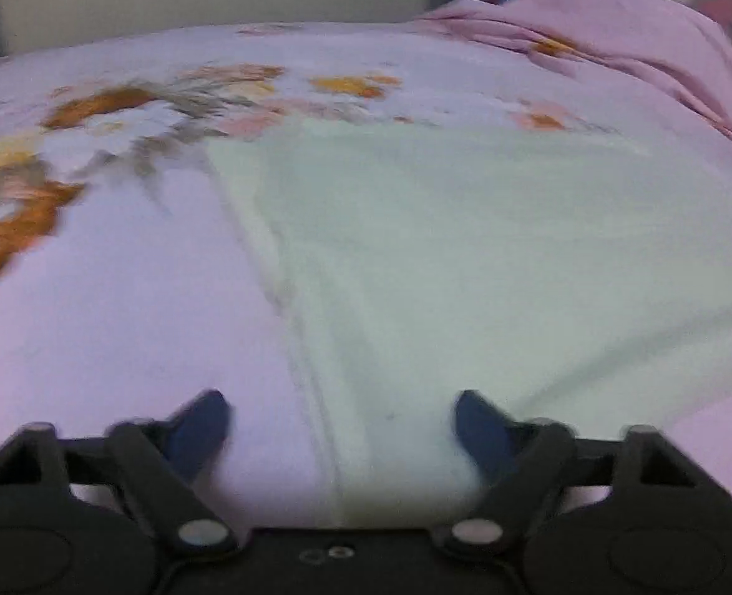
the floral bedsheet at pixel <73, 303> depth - 6.6 inches
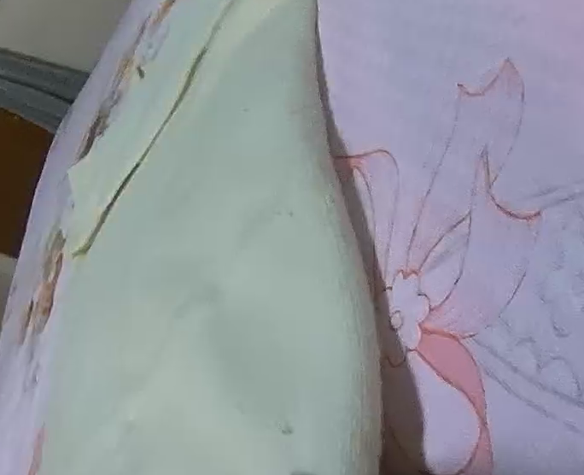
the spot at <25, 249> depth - 49.0 inches
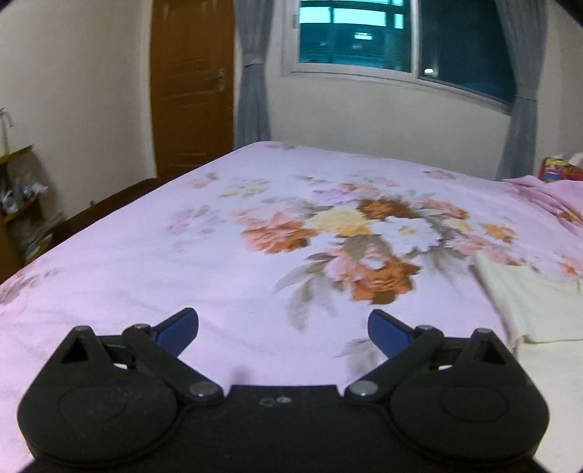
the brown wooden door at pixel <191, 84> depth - 64.5 inches
